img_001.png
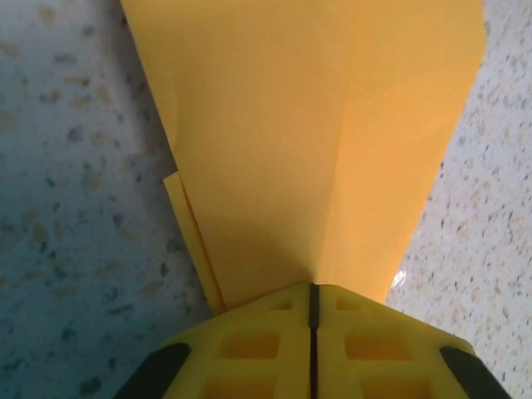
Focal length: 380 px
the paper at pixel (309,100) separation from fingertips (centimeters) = 5.0
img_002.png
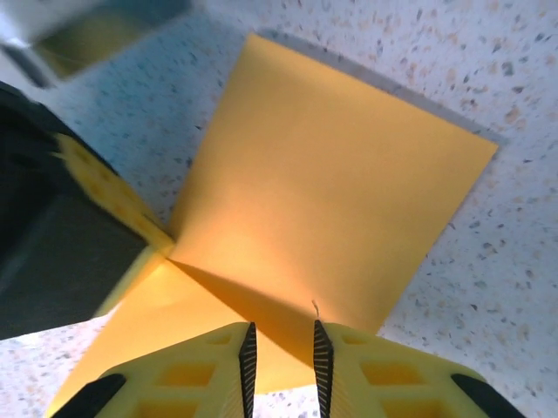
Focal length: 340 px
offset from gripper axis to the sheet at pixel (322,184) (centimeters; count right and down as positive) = [+1.5, -2.4]
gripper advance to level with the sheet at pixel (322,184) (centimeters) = 5.5
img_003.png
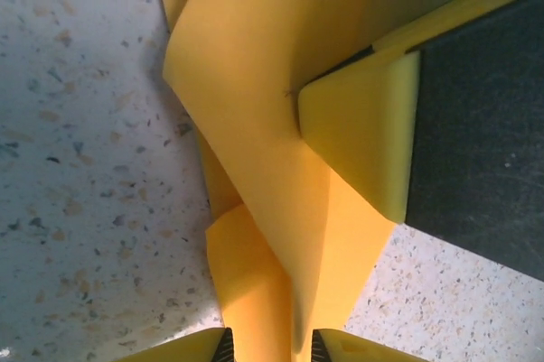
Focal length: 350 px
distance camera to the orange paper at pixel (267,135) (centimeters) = 9.4
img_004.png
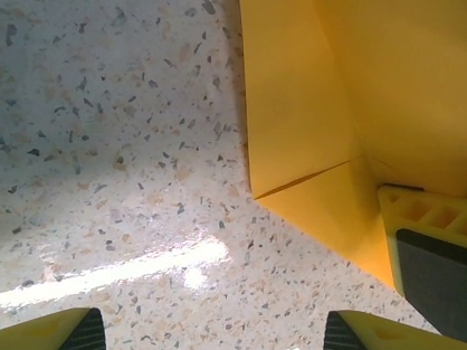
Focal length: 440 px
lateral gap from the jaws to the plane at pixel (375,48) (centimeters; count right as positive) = +5.0
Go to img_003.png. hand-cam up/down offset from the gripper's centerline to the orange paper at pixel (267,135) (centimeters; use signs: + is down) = -4.9
